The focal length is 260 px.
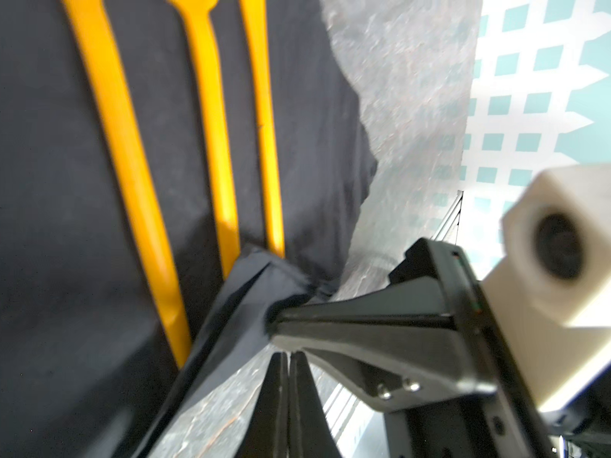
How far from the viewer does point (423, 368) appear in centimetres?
10.7

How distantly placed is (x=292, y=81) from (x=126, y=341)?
120mm

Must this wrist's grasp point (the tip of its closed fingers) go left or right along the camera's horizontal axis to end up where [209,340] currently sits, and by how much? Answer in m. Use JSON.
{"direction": "left", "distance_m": 0.031}

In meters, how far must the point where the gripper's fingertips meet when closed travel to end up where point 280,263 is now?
0.04

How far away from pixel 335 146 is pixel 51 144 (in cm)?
12.7

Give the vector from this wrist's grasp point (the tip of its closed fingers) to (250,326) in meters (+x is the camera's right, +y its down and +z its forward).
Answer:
(-0.018, -0.006, 0.022)

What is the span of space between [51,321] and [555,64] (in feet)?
2.10

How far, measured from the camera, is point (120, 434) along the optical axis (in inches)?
3.40

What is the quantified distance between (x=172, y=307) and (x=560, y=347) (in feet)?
0.46

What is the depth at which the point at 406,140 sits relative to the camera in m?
0.26

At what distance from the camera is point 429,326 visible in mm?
120

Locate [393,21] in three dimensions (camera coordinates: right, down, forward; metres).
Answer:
(0.064, -0.143, 0.190)

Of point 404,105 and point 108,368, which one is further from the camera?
point 404,105

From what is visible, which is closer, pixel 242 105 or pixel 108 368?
pixel 108 368

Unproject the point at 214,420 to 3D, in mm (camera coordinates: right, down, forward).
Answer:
(-45, 87, 124)

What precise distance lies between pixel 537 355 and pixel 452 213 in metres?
0.48

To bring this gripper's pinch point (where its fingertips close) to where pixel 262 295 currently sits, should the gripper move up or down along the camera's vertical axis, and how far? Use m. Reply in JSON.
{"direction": "up", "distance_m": 0.019}

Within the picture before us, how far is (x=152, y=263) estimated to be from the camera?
0.259ft

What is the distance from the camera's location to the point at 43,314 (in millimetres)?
64

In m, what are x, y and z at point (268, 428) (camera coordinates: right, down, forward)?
(-0.009, 0.045, 0.062)

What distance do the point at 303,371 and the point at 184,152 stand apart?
0.08 metres

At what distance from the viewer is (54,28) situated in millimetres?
55

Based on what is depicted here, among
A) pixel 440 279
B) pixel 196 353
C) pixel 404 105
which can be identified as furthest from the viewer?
pixel 404 105

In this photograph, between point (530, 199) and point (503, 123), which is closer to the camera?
point (530, 199)

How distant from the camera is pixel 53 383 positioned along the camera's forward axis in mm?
68

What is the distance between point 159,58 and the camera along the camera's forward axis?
73 mm

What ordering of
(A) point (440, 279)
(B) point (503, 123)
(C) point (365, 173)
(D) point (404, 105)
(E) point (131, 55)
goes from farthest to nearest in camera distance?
(B) point (503, 123) → (D) point (404, 105) → (C) point (365, 173) → (A) point (440, 279) → (E) point (131, 55)
